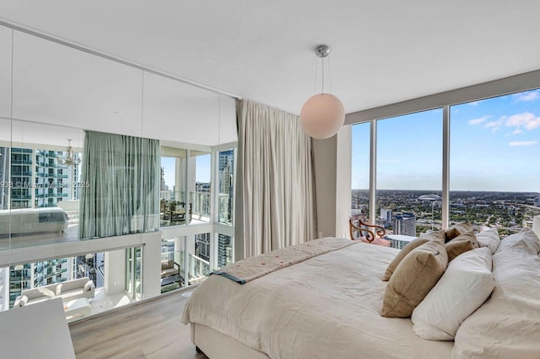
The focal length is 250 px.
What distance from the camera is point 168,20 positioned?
2.05 meters

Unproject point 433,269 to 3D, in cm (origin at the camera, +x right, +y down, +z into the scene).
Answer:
(85, 47, 130)

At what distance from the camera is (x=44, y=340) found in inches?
44.8

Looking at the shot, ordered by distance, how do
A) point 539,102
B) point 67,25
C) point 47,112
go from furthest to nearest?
1. point 539,102
2. point 47,112
3. point 67,25

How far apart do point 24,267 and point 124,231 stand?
0.88 meters

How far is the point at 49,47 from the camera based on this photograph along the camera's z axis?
2.30 metres

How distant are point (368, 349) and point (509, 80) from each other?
376 cm

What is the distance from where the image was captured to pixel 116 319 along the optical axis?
246 centimetres

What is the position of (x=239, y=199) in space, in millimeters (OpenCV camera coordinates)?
(-463, 299, 3697)

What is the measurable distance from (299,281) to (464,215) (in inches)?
125

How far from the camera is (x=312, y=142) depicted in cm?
493

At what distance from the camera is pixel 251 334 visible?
146 cm

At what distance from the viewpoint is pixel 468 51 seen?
2.53m

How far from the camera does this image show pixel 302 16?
2006 mm

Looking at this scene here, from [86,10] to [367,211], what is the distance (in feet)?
14.7

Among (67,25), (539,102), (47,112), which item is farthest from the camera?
(539,102)

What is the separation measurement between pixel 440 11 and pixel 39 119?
12.0 ft

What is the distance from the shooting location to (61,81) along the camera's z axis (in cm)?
270

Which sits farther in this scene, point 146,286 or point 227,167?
point 227,167

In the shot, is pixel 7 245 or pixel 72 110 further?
pixel 72 110

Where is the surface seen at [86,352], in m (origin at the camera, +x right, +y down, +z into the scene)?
(-1.49, 1.40, 1.97)

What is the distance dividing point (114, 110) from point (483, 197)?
16.3 ft

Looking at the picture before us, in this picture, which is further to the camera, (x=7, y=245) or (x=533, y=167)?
(x=533, y=167)
